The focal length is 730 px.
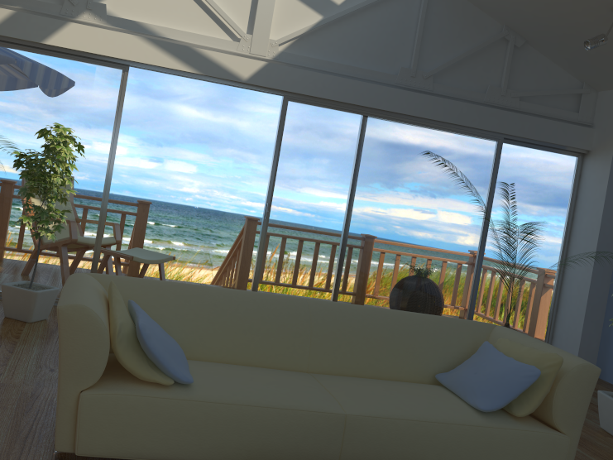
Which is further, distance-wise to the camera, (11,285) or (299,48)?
(299,48)

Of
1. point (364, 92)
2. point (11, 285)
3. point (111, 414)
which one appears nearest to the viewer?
point (111, 414)

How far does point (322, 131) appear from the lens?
6.20 metres

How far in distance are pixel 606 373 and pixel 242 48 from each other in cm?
420

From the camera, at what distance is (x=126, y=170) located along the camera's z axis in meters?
12.2

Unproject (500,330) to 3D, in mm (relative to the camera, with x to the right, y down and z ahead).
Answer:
(1055, 547, 4072)

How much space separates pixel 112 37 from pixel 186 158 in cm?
686

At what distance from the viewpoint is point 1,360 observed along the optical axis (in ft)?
13.4

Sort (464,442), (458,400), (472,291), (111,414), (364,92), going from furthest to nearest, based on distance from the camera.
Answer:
(472,291) > (364,92) > (458,400) > (464,442) > (111,414)

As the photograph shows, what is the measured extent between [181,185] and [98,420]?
985cm

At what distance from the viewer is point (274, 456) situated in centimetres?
301

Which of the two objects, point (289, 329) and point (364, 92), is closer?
point (289, 329)

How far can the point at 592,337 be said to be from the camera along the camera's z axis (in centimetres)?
665

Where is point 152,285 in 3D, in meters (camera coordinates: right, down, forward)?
(-0.76, 0.28, 3.61)

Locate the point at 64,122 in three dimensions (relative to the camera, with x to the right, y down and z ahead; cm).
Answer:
(-190, -85, 569)

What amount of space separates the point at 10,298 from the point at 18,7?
2211 mm

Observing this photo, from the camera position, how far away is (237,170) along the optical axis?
12.6 m

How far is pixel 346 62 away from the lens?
622cm

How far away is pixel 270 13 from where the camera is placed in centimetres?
595

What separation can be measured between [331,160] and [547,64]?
2238 mm

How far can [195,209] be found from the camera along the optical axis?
12.6m

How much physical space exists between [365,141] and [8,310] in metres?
3.16

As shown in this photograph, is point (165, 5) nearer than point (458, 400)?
No
